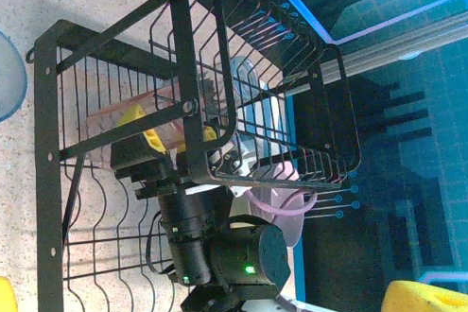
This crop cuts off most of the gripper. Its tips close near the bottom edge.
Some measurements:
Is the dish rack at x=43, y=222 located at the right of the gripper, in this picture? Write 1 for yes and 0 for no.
0

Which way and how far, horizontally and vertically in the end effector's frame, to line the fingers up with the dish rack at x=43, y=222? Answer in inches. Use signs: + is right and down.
[-6.2, 5.9]

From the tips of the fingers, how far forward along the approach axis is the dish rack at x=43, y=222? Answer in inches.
9.3

